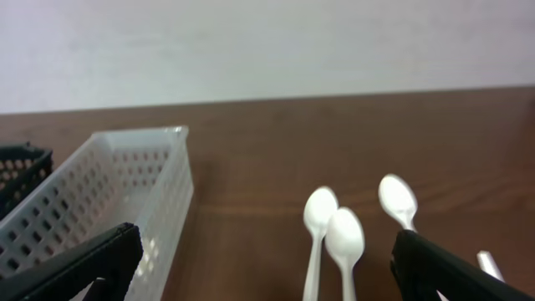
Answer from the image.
To set a cup down as far from the white basket at 121,182 as possible, which side of the image should it go on, left or right?
right
Which vertical rule-of-thirds line is the white basket at 121,182 farther from: right or left?
right
